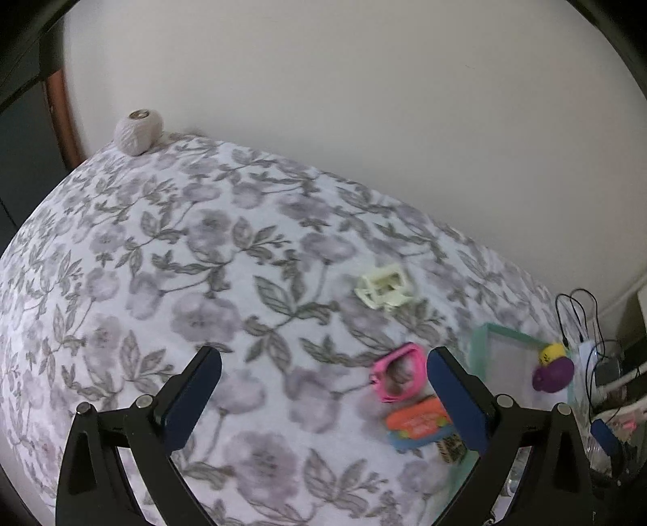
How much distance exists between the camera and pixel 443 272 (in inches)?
11.95

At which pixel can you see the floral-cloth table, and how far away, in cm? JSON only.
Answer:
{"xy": [202, 259], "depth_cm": 25.8}

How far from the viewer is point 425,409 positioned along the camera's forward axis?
17.9 centimetres

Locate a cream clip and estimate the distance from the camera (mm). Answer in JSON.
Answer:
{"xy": [384, 291], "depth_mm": 246}

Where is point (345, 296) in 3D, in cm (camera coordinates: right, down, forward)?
(2.4, 1.9, 26.3)

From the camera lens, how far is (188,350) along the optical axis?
0.665ft

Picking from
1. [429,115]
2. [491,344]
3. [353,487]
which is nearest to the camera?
[353,487]

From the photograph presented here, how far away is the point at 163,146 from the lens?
0.380m

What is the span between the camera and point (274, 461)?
0.165 m

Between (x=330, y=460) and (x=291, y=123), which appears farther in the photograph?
(x=291, y=123)

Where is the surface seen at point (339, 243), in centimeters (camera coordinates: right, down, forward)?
(2.1, -4.3, 30.1)

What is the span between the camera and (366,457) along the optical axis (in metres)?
0.177

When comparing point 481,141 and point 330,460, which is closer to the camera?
point 330,460

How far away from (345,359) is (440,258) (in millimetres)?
199

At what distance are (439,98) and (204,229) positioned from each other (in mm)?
368

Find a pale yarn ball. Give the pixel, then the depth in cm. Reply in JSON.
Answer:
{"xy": [138, 132], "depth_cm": 31.4}

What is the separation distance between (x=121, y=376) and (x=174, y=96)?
56.7cm

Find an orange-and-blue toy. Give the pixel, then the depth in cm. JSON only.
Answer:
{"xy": [417, 425], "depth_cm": 17.4}

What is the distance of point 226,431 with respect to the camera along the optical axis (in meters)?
0.171

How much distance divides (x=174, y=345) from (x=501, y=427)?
249 mm

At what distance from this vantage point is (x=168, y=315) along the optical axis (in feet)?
0.710
